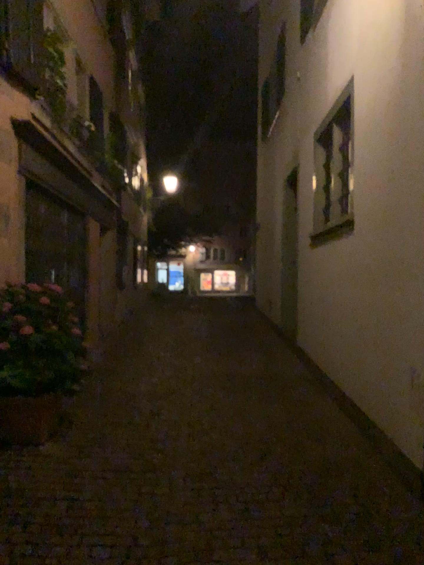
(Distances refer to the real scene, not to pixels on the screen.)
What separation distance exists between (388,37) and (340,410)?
3.15 m

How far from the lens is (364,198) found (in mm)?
4012

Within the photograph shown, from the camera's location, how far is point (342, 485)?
10.1 feet

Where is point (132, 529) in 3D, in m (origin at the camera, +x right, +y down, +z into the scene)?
(-0.44, 1.43, 2.69)

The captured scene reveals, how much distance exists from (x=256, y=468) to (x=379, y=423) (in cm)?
102

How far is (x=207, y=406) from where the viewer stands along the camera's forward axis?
4.78 m

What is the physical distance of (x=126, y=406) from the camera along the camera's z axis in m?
4.75

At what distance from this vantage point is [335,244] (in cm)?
498

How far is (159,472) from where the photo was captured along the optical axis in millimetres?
3361

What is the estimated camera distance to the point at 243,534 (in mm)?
2631

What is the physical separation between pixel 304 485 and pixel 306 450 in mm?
560

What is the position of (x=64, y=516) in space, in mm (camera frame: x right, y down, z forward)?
(-862, 1408, 2793)

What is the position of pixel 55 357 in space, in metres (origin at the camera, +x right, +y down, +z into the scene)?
(-1.28, 0.67, 3.93)

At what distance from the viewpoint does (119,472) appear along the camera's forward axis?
132 inches

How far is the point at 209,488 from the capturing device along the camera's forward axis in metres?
3.14

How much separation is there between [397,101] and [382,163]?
1.55 ft

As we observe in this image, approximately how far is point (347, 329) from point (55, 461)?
277cm
